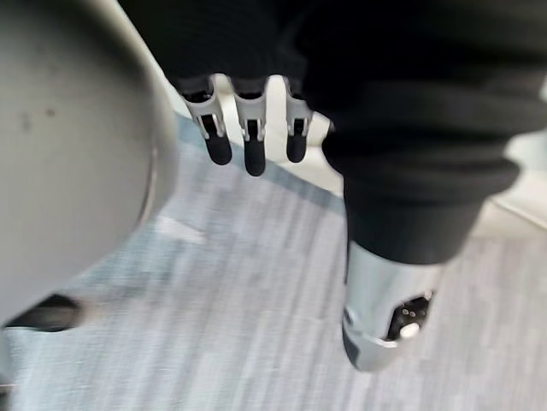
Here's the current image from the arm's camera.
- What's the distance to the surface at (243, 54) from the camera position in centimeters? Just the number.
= 6.4
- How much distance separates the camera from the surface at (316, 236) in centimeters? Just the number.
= 78.6
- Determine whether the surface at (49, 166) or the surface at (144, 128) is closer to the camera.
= surface at (49, 166)
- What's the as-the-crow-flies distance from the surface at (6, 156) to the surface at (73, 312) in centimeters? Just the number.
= 54.4
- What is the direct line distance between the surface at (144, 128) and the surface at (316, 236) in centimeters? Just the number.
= 70.4
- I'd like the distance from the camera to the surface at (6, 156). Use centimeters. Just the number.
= 6.9
